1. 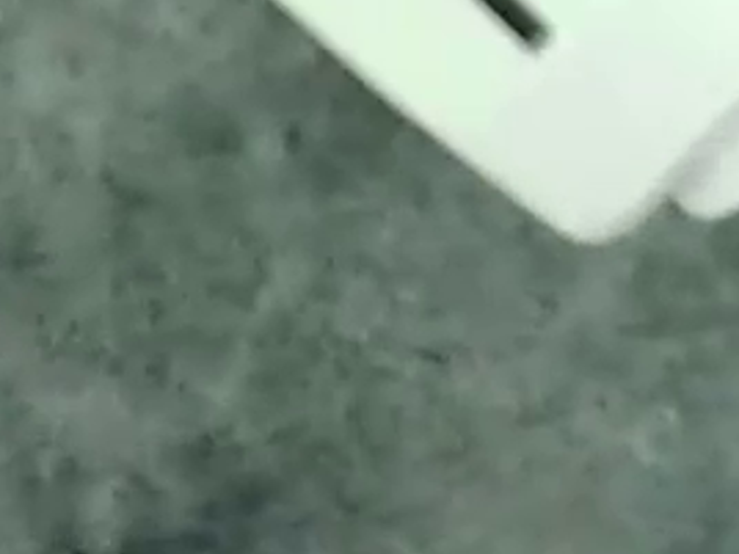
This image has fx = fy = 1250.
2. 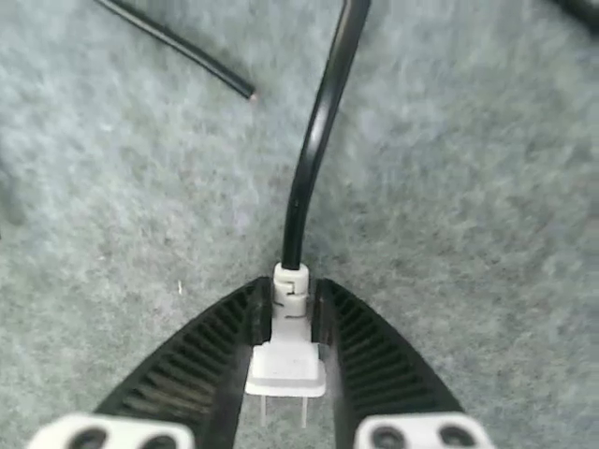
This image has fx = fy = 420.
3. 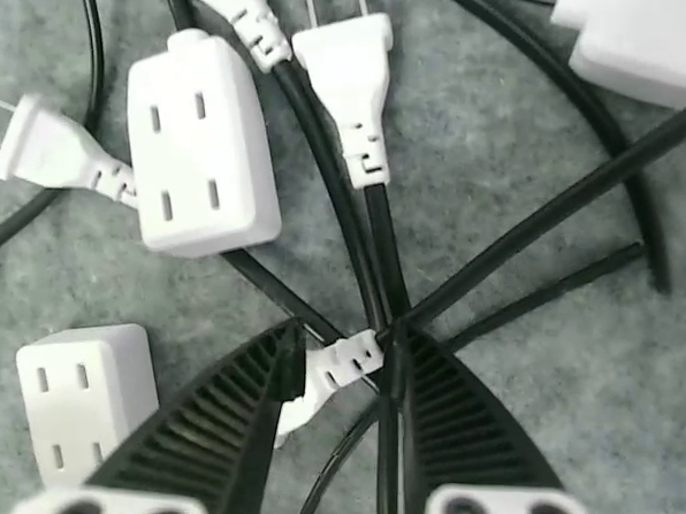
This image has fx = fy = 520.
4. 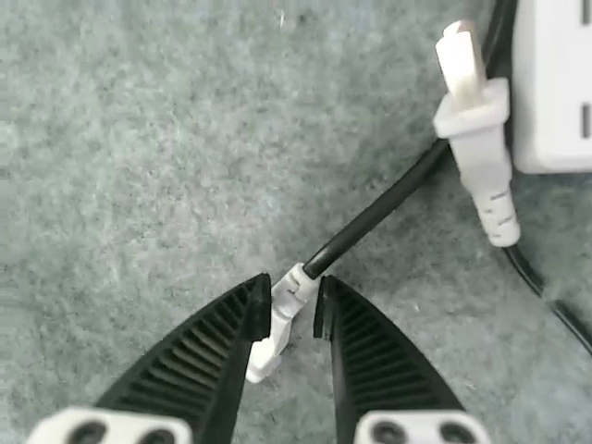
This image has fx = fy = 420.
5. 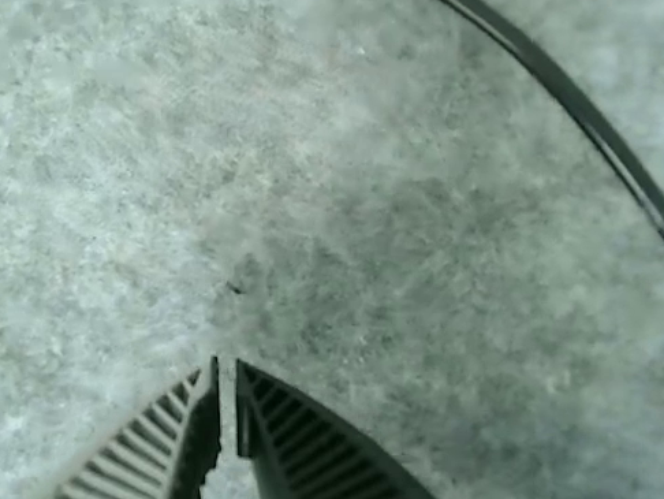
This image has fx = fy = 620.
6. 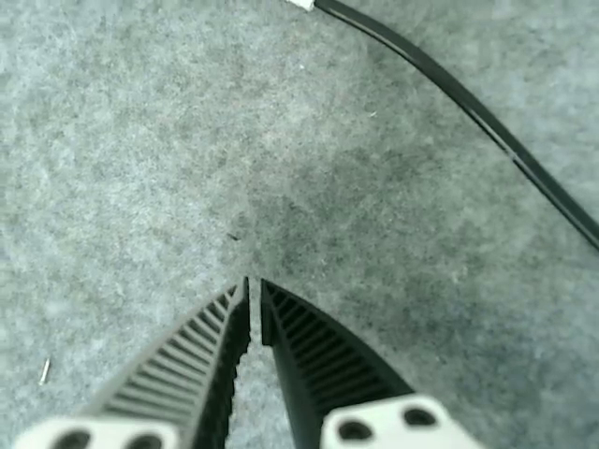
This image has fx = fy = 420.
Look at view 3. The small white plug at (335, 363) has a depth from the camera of one hundred forty-five millimetres.
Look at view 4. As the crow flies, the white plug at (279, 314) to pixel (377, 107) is seventy millimetres.
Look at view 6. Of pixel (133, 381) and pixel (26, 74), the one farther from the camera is pixel (26, 74).
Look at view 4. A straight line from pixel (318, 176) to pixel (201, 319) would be fifty-eight millimetres long.
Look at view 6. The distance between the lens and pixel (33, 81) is one hundred forty-six millimetres.
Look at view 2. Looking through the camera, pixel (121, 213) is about one hundred eighteen millimetres away.
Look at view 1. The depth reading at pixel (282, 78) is ninety millimetres.
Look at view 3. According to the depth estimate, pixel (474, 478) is eighty-three millimetres from the camera.
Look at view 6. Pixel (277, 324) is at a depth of one hundred one millimetres.
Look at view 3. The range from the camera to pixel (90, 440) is one hundred fifty-three millimetres.
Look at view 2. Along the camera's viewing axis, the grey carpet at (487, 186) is one hundred nineteen millimetres out.
